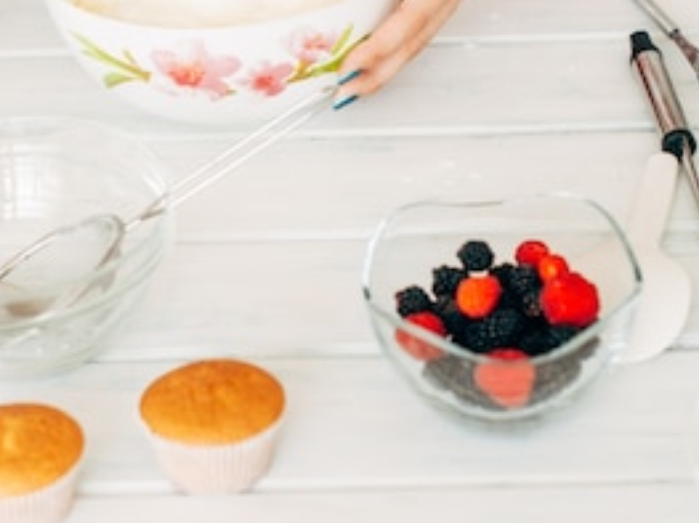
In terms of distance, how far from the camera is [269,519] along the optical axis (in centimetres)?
113

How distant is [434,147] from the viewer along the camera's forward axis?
4.78ft

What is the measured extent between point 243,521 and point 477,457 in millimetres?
148

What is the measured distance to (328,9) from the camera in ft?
4.55

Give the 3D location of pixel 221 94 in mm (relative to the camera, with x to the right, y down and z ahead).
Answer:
(-95, -124, 1417)

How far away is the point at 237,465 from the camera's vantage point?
114 centimetres

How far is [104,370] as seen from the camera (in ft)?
4.08

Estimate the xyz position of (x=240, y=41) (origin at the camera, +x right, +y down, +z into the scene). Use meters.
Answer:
(-0.08, -0.16, 1.38)

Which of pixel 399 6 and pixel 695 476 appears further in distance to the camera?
pixel 399 6

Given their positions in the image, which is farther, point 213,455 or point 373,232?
point 373,232

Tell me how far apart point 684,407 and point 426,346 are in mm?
182

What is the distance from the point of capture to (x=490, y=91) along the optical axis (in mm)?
1520

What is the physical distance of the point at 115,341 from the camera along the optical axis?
1264mm

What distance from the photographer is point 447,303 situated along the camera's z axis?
118 centimetres

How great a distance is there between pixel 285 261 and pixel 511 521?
295mm

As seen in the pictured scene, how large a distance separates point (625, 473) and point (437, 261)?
20 cm

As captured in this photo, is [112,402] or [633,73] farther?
[633,73]

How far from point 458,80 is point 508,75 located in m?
0.04

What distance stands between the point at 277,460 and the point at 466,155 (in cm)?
37

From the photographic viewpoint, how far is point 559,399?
1.16m

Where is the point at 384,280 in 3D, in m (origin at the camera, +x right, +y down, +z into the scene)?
(0.02, 0.01, 1.26)
